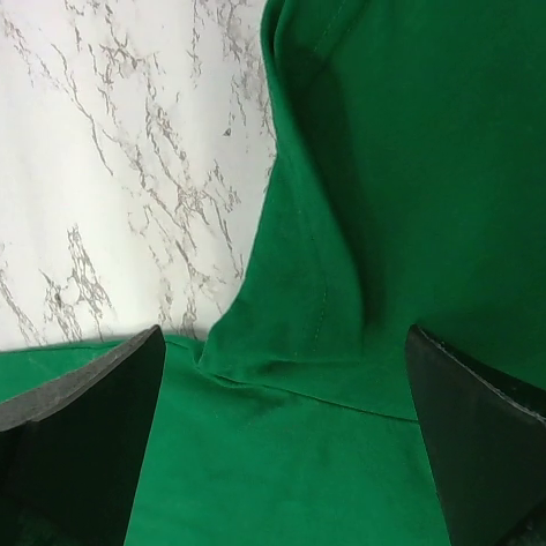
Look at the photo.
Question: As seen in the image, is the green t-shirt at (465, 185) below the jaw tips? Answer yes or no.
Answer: no

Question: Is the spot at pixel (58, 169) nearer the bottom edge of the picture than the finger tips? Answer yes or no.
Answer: no

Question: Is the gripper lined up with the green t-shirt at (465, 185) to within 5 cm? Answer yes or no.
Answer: no

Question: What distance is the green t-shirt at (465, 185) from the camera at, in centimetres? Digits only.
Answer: 13

